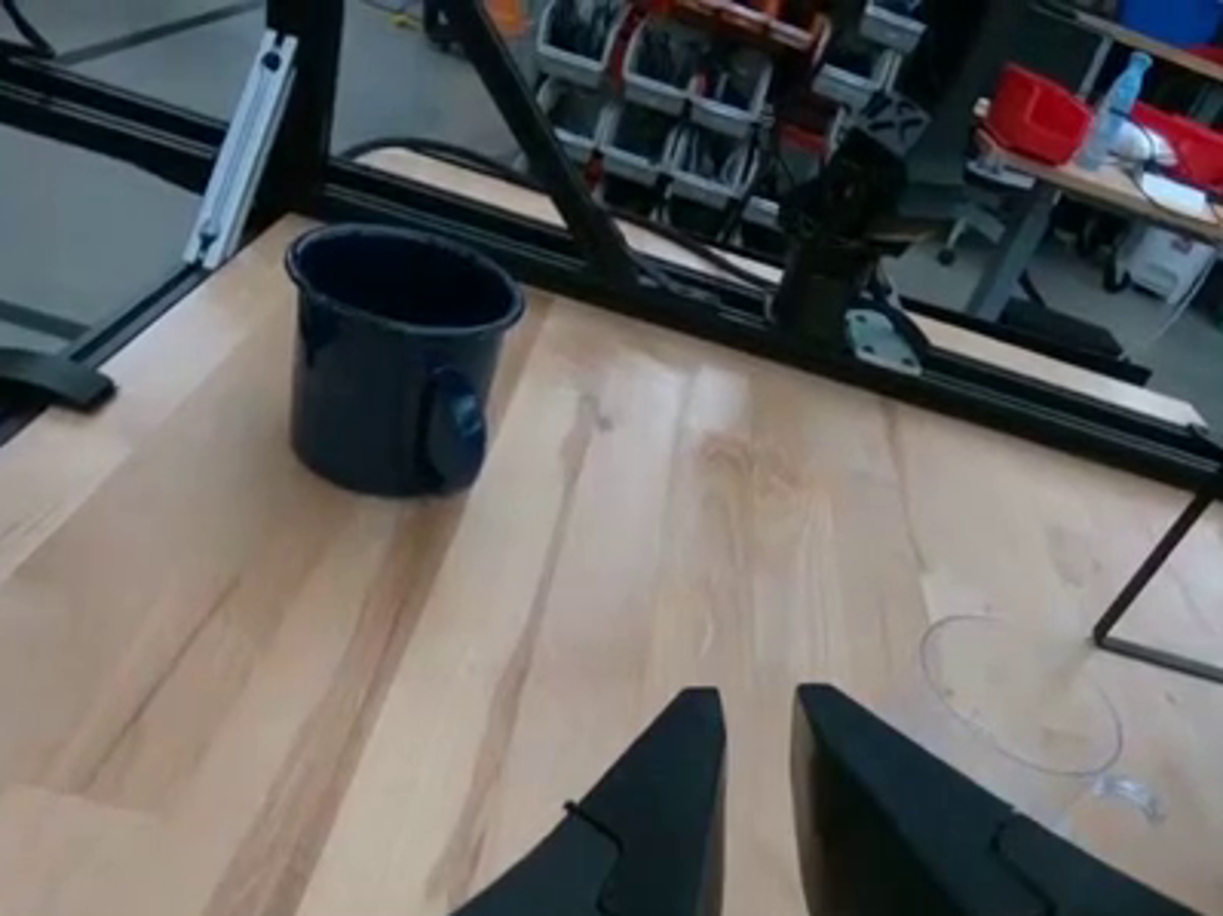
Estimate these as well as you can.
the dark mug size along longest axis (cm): 12.4
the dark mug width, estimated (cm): 8.5
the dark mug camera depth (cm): 42.9
